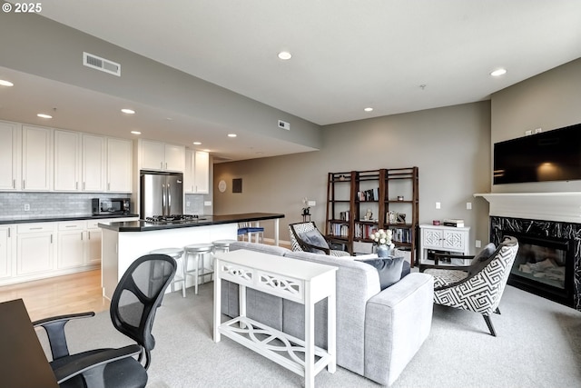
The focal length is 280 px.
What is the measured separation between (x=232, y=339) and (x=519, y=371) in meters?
2.20

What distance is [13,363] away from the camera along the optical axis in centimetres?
97

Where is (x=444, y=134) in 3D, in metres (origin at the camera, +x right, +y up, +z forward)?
(2.83, 1.10, 5.16)

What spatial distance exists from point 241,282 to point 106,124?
3.54 meters

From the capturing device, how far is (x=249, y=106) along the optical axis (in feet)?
15.5

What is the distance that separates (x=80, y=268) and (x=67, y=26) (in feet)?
12.2

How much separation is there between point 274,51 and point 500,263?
10.3 ft

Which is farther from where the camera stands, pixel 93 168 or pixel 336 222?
pixel 336 222

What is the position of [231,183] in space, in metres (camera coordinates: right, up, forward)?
(-1.81, 0.34, 8.66)

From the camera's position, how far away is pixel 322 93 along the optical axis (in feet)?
14.8

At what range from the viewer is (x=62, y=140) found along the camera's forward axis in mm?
4645

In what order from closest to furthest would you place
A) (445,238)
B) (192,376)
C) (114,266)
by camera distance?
(192,376) → (114,266) → (445,238)

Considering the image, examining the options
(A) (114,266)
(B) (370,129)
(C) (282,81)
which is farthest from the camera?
(B) (370,129)

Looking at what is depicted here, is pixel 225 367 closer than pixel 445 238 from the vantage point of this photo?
Yes

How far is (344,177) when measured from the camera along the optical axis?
248 inches

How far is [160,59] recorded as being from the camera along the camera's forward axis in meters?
3.39

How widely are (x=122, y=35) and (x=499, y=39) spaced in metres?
3.92

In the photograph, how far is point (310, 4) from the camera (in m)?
2.41

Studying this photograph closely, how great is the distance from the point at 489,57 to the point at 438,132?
2.00 meters

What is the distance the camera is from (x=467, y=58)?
3.33m

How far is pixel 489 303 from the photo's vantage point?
2.58 meters

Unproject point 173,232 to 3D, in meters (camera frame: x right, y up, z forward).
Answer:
(-1.55, -0.51, 3.73)

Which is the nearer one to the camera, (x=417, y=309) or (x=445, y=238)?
(x=417, y=309)
